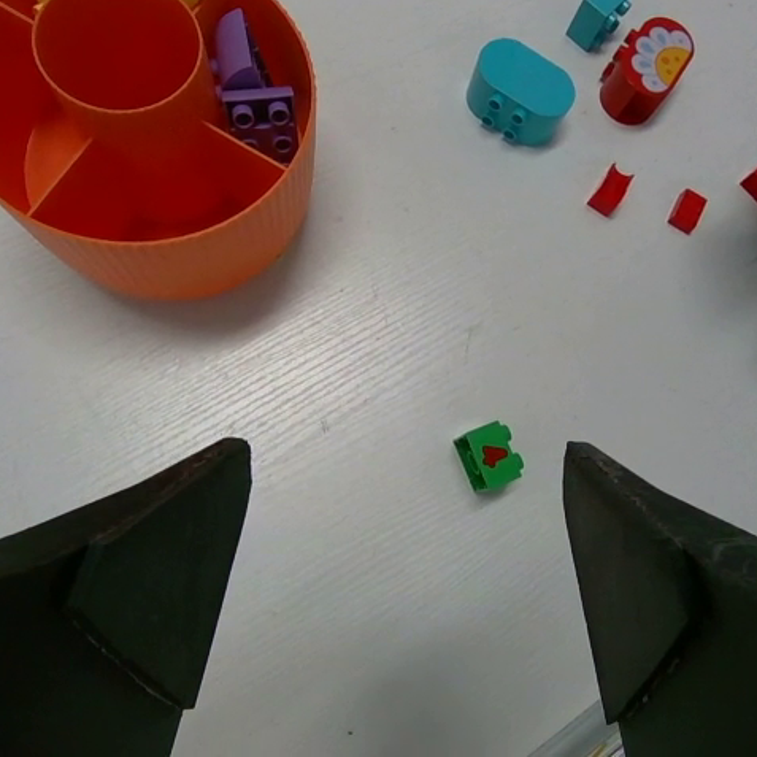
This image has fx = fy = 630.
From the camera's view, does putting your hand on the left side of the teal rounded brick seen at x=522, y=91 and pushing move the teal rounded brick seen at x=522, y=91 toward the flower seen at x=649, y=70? yes
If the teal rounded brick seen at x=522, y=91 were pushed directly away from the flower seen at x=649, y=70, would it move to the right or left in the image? left
